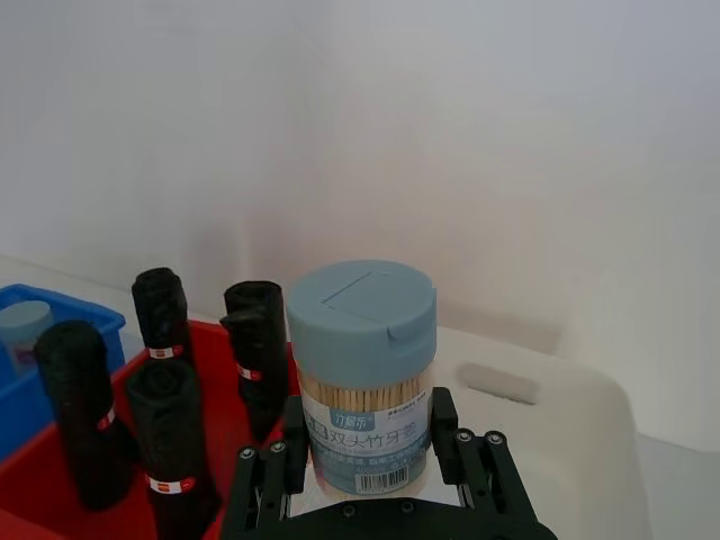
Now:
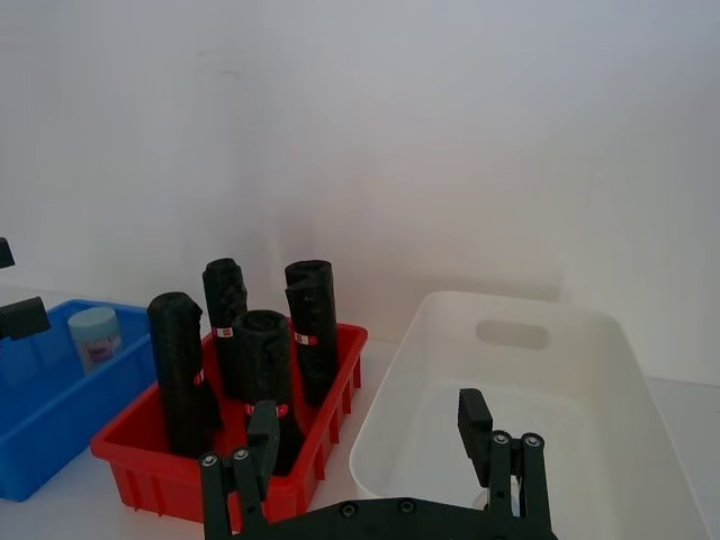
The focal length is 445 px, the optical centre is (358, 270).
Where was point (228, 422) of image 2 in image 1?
hidden
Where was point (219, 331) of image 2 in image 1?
[152, 352]
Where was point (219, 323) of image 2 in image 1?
[152, 343]
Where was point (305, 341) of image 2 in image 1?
[247, 375]
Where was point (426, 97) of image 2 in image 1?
[423, 82]
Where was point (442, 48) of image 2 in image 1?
[447, 20]
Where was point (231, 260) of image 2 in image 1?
[168, 270]
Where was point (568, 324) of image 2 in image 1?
[567, 384]
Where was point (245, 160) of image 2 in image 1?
[209, 139]
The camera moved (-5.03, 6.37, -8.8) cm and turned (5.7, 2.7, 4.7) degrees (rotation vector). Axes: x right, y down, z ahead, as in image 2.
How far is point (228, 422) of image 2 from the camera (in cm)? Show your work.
Match in image 1: hidden, so can't triangulate
Estimated depth ≈ 46.6 cm
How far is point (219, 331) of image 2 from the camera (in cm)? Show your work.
Match in image 1: (152, 352)
Lens distortion: small
With the camera's turn undone = (152, 352) rotated by (-5.7, -2.7, -4.7) degrees = (130, 420)
Parallax in x = 130 − 219 = -89 px
Pixels from centre = 130 − 358 = -228 px
Depth = (focal length × move right − pixels from centre × move ahead) ÷ parallax = (445 × (-5.03) − (-228) × (-8.8)) ÷ (-89) = (-2238.35 − 2006.4) ÷ (-89) = -4244.75 ÷ (-89) = 47.7 cm
